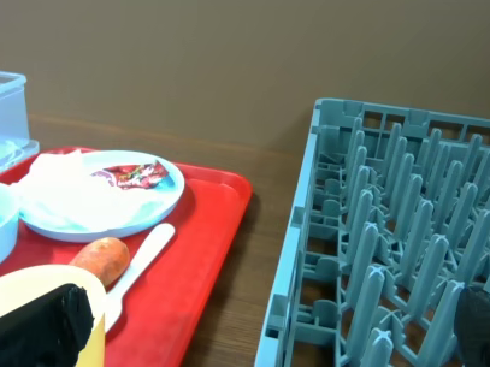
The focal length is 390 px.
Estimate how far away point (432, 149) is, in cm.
52.8
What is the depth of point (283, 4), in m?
0.544
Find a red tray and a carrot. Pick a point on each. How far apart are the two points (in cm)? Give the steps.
Red tray: at (149, 336), depth ≈ 29.8 cm
Carrot: at (101, 258), depth ≈ 32.0 cm
Difference in the image plane ≈ 7.2 cm
Depth difference = 32.0 - 29.8 = 2.2 cm
Straight-line distance = √(difference in the image plane² + depth difference²) = √(7.2² + 2.2²) = 7.5 cm
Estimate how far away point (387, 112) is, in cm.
57.3
